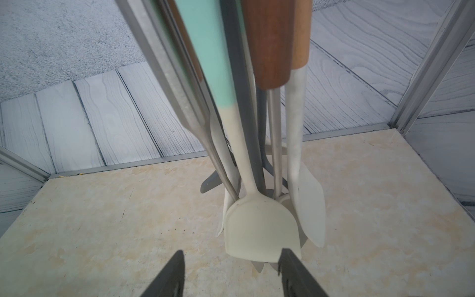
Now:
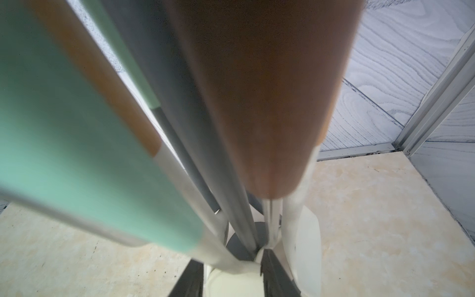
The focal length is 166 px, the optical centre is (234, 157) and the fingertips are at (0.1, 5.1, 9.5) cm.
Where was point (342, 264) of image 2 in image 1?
[338, 218]
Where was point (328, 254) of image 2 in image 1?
[326, 211]
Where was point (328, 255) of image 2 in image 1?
[326, 212]
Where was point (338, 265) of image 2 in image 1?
[334, 219]
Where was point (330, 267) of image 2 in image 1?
[328, 221]
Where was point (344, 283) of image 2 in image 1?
[339, 232]
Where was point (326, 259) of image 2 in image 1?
[326, 213]
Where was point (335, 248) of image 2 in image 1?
[332, 207]
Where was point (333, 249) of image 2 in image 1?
[330, 207]
